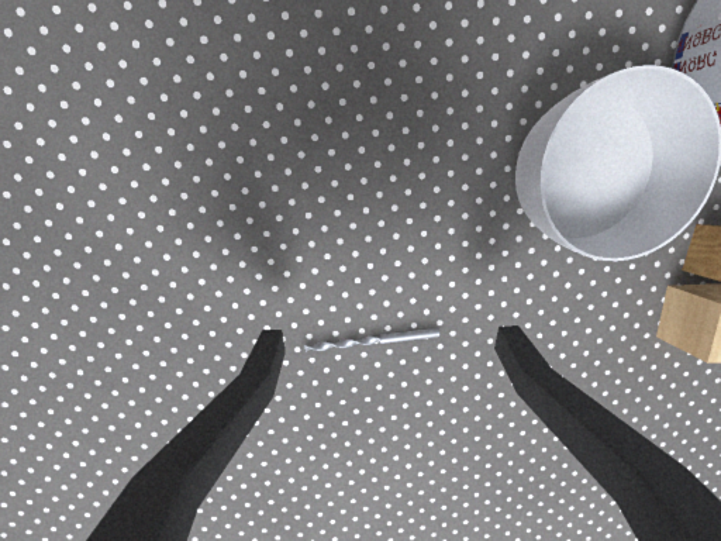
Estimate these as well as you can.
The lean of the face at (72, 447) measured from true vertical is 90°.
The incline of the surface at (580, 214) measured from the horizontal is 0°.
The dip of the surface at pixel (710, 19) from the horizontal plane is 90°.
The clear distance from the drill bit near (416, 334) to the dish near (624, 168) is 6 cm.
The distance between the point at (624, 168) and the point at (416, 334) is 11 cm.
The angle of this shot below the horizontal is 74°.
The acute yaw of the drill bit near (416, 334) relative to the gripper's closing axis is 4°.
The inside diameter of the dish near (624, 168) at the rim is 6 cm.
